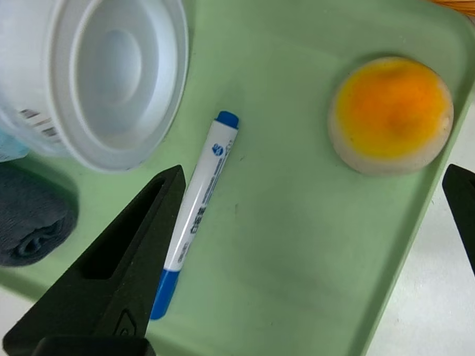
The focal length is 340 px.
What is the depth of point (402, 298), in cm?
22.4
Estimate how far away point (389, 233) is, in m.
0.220
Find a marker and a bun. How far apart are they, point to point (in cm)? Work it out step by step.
Marker: at (197, 204), depth: about 21.7 cm
Bun: at (390, 115), depth: about 18.5 cm
Offset in the image plane: about 12.3 cm
Depth offset = 21.7 - 18.5 = 3.2 cm
Total distance = sqrt(offset in the image plane^2 + depth offset^2) = sqrt(12.3^2 + 3.2^2) = 12.7 cm
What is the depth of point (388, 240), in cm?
22.0
